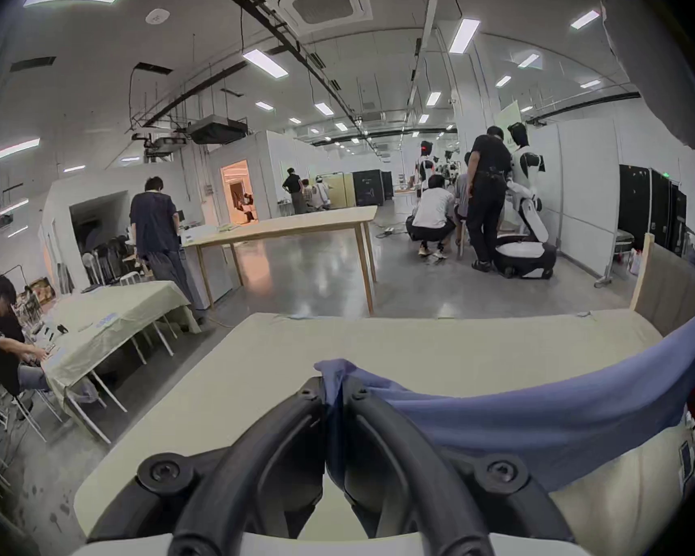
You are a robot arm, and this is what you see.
Which one is closer to the lens, the surface at (x=209, y=236) or the surface at (x=425, y=195), in this image? Answer: surface at (x=209, y=236)
In this image, which is closer: the surface at (x=492, y=310) or the surface at (x=156, y=302)? Answer: surface at (x=156, y=302)
Depth reading at the surface at (x=221, y=384), in feet? Answer: 2.1
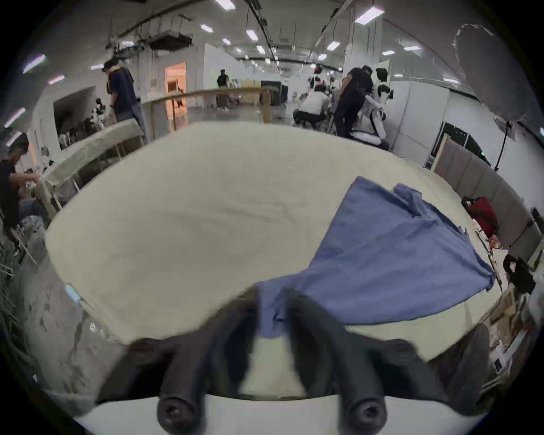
Which one is closer to the lens, the surface at (x=321, y=176) or the surface at (x=207, y=206), in this image? Answer: surface at (x=207, y=206)
In this image, which is closer: the surface at (x=140, y=255) or the surface at (x=180, y=159)? Answer: surface at (x=140, y=255)
Depth reading at the surface at (x=368, y=107), in feet? Answer: 6.0
